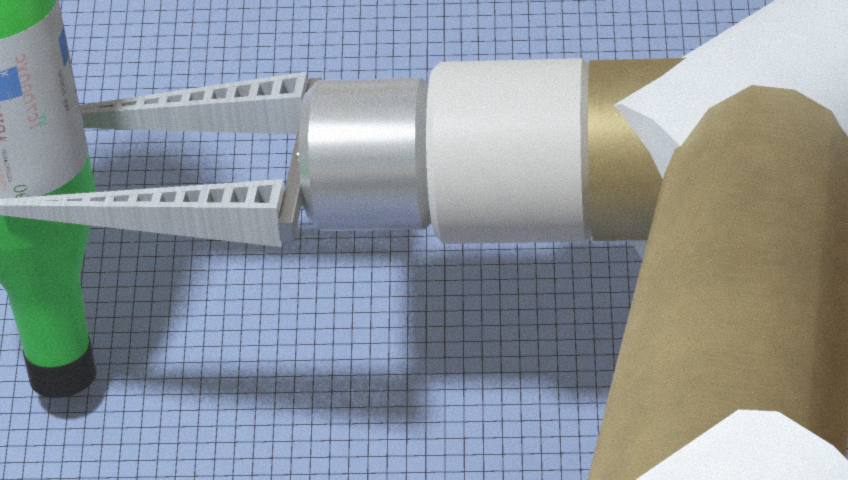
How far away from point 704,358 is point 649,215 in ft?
0.802

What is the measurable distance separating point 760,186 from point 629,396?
146 mm

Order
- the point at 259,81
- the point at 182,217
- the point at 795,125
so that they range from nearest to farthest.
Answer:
the point at 795,125 < the point at 182,217 < the point at 259,81

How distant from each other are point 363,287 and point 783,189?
317mm

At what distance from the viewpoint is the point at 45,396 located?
3.385 ft

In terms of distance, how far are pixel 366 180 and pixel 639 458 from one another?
12.40 inches

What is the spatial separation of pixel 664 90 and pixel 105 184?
0.327 m

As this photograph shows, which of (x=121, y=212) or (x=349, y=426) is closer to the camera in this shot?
(x=121, y=212)

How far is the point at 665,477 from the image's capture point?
594 mm

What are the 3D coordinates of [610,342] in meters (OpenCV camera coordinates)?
(0.084, 0.046, 1.058)

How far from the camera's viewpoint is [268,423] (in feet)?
3.413

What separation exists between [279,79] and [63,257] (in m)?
0.118

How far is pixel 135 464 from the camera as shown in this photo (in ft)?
3.382

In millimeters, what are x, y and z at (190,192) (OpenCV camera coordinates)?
(-93, -19, 935)

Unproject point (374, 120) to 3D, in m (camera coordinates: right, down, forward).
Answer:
(-0.020, -0.047, 0.930)

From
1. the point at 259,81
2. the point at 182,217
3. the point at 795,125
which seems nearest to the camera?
the point at 795,125

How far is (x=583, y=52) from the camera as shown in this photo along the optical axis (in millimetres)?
1157

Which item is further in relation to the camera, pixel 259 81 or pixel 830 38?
pixel 259 81

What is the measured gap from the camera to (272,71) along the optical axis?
3.798 feet

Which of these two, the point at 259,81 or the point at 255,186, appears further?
the point at 259,81

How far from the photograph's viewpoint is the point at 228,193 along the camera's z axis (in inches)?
36.60

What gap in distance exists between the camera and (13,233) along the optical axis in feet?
3.147

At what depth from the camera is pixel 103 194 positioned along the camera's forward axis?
0.941 metres
